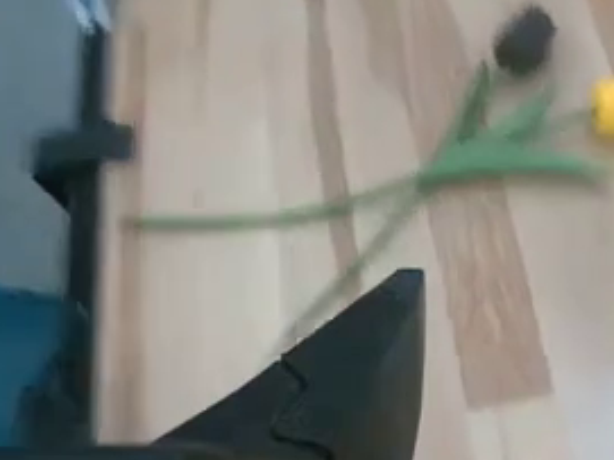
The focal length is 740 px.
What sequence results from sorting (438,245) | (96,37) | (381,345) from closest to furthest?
(381,345) → (438,245) → (96,37)

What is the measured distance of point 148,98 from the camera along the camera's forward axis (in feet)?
1.608

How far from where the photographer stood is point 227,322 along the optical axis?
0.417m

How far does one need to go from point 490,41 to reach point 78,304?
292 millimetres

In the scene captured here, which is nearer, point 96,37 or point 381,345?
point 381,345

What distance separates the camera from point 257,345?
0.409 metres

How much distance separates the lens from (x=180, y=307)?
1.397 ft

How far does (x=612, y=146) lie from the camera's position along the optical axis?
0.419 metres

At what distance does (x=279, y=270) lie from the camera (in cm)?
42.4

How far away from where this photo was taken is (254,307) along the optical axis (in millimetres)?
418

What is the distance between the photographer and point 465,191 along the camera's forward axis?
42.4cm

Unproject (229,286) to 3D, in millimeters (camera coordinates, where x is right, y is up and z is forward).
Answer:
(-40, -30, 426)

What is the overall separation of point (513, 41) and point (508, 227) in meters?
0.117

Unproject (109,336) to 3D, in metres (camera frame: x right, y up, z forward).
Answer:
(-0.101, -0.055, 0.426)

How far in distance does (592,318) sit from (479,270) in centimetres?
6.7

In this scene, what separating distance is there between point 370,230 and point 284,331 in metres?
0.073

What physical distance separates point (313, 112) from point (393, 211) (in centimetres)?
8.7

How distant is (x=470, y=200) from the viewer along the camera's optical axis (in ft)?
1.382

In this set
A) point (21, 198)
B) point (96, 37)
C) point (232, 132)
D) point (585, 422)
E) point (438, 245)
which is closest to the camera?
point (585, 422)

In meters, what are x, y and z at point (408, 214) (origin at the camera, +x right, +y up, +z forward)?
(0.059, 0.009, 0.424)

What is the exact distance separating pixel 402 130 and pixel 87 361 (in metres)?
0.215

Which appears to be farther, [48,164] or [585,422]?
[48,164]

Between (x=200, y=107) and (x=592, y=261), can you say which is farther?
(x=200, y=107)
